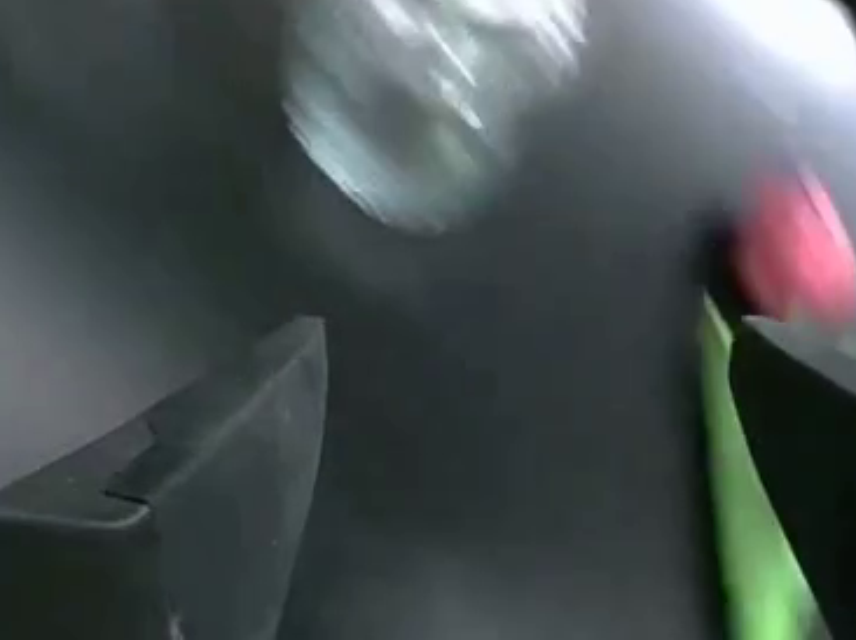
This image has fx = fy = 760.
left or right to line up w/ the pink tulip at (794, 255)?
right
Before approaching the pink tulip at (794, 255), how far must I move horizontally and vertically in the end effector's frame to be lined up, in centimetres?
right: 8.5 cm / down: 3.6 cm
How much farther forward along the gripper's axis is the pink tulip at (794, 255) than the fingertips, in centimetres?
approximately 11.6 cm
